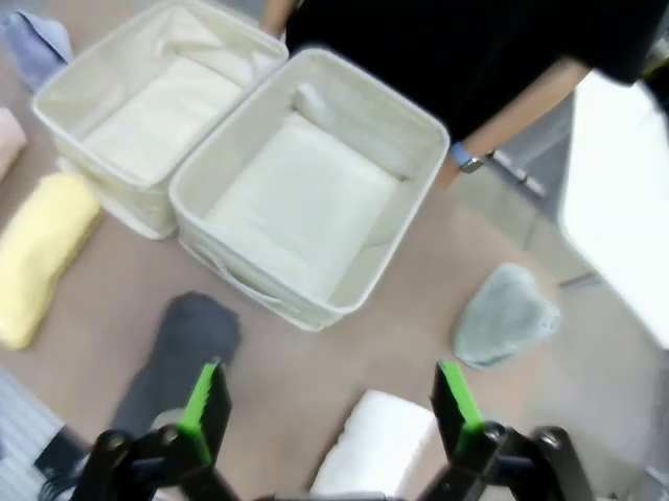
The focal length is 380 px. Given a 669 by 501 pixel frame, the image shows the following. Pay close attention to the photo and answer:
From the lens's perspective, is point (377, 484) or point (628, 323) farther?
point (628, 323)

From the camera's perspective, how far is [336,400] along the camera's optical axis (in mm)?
462

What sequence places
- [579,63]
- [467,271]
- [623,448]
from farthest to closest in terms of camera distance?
[623,448]
[467,271]
[579,63]

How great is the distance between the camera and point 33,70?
0.38 meters

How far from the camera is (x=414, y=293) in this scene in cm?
53.3

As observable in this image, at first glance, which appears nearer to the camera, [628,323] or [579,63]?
[579,63]

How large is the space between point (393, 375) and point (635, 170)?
1.04m

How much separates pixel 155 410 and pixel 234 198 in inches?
11.22

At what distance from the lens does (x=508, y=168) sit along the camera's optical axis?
1.92 meters

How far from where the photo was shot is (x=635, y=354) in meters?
1.98

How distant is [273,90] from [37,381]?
473mm

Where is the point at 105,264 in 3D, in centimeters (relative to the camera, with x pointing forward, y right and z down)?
(42.1, -29.3, 0.7)

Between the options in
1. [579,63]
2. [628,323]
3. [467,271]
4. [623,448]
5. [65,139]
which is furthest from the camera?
[628,323]

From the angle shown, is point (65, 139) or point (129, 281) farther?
point (129, 281)

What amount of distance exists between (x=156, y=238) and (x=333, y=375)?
0.937 ft

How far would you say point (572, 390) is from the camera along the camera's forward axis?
1723 mm

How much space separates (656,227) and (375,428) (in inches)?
42.56

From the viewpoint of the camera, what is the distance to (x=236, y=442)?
16.30 inches

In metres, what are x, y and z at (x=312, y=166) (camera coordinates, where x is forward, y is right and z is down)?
(0.534, -0.034, -0.134)

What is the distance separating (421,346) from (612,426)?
2243 mm

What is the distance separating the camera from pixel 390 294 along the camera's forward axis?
0.52m

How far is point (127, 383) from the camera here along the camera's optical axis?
394 mm

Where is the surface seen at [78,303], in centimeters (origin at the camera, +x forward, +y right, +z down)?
(39.9, -32.2, 5.5)
